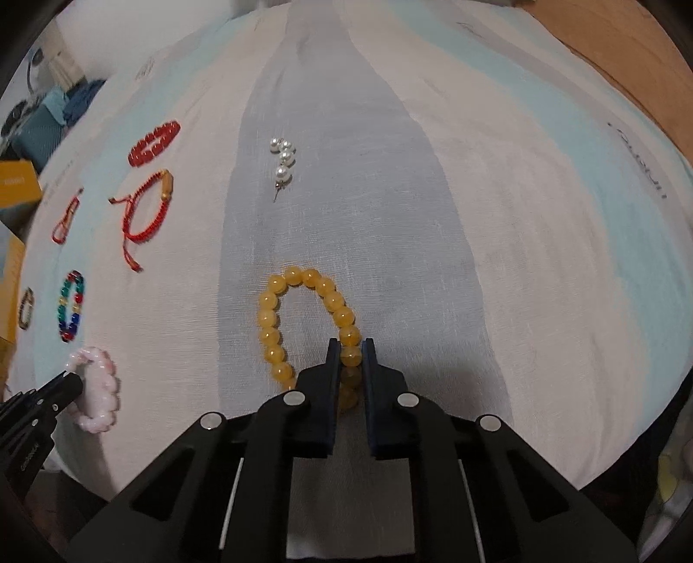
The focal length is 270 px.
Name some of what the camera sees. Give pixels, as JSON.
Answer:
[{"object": "yellow bead bracelet", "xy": [272, 302]}, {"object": "pink bracelet", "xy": [102, 390]}]

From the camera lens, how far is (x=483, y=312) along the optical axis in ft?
0.418

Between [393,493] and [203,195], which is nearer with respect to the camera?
[393,493]

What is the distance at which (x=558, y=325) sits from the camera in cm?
12.0

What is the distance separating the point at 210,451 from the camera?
0.159 ft

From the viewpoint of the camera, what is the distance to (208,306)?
0.135 m

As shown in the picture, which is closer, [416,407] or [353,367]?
[416,407]

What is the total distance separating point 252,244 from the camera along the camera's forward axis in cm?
14.8

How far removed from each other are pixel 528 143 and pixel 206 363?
0.298 m

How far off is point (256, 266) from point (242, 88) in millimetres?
273

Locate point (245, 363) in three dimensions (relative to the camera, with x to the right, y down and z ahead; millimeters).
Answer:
(-54, 41, 122)

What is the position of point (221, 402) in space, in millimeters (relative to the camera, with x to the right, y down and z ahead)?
(-67, 61, 114)

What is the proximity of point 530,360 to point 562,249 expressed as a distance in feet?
0.271

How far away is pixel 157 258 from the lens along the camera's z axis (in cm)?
14.9

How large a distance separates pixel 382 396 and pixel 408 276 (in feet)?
0.240

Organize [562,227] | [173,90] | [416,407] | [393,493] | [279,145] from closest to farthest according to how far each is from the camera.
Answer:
[416,407] < [393,493] < [562,227] < [279,145] < [173,90]

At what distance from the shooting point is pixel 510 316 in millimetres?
125

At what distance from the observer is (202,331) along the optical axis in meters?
0.129
